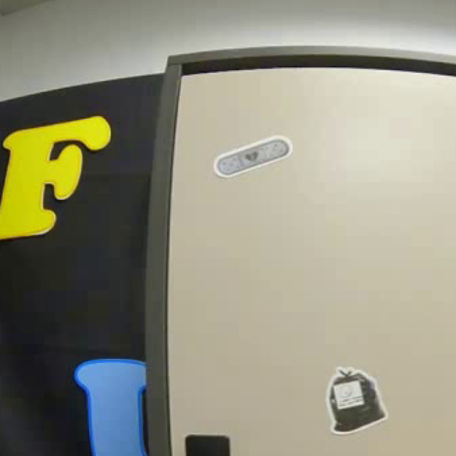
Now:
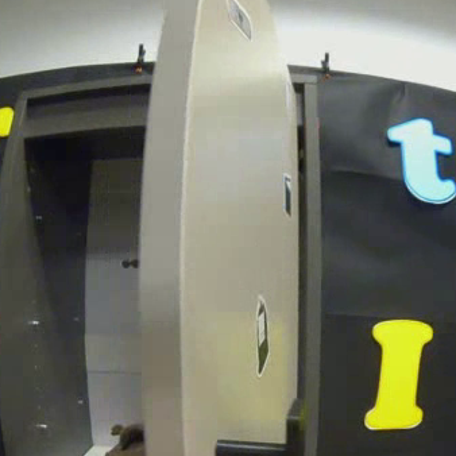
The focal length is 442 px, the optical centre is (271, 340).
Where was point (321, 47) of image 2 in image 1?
hidden
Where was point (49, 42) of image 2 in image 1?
[138, 51]
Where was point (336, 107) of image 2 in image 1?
out of view
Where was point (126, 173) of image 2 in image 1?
hidden
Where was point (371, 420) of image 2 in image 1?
out of view
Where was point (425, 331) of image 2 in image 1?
out of view
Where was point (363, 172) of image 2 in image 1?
out of view
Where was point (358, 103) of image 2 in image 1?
out of view
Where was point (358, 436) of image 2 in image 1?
out of view
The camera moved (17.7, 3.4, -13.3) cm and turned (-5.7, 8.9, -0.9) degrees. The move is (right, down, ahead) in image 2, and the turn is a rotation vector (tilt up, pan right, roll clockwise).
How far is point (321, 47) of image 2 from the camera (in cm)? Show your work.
Match in image 1: hidden, so can't triangulate
Estimated depth ≈ 93.1 cm
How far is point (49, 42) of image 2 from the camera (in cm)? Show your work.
Match in image 1: (138, 51)
Lens distortion: too large to triangulate
Estimated depth ≈ 82.6 cm
